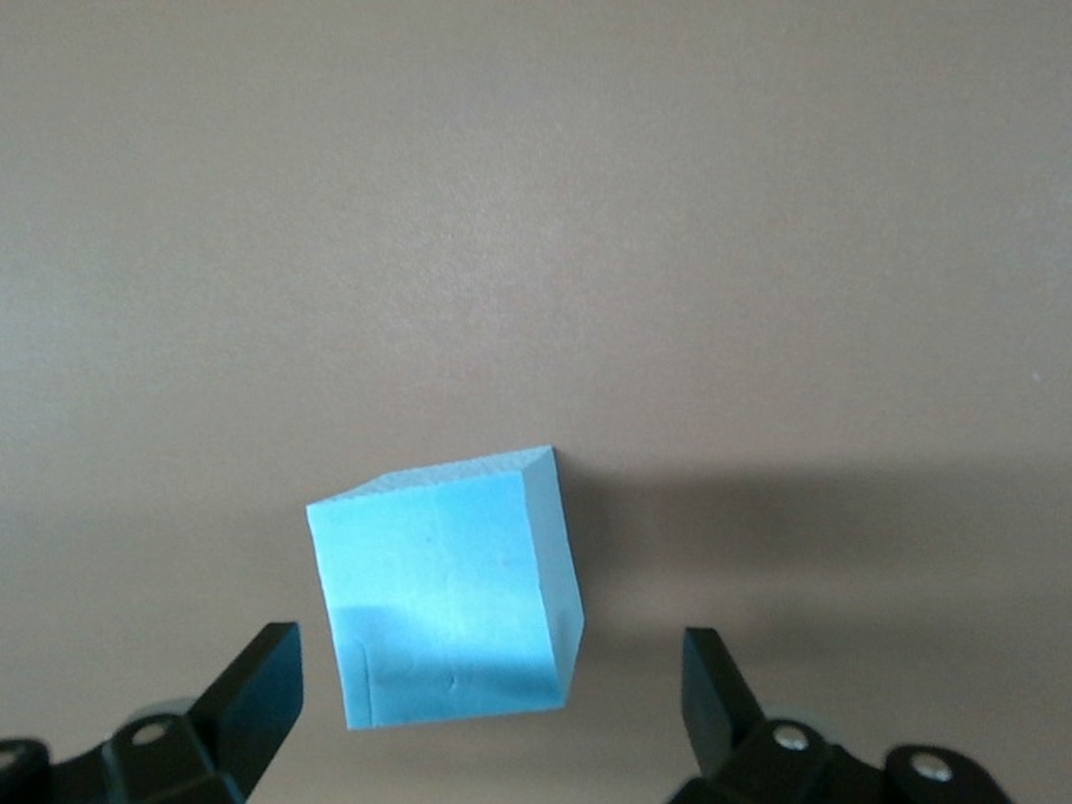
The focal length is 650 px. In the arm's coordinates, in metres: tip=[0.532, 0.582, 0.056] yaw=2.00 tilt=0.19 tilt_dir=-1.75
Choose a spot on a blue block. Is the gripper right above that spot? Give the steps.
Blue block: at (444, 588)
Where the gripper would land: (497, 640)
Error right in the image ≈ -0.010 m
Error up in the image ≈ 0.016 m
Image right, in the arm's axes = (cos(yaw), sin(yaw)) = (cos(2.00), sin(2.00)) = (-0.416, 0.909)
Image up, in the arm's axes = (-sin(yaw), cos(yaw)) = (-0.909, -0.416)
Move = error right × image right + error up × image up = -0.010 × (-0.416, 0.909) + 0.016 × (-0.909, -0.416) = (-0.010, -0.016) m
New position = tip + move = (0.532, 0.582) + (-0.010, -0.016) = (0.522, 0.566) m
Length of the move = √((-0.010)² + (-0.016)²) = 0.019 m
Lined up (within 0.02 m)? 0.019 < 0.02, so yes
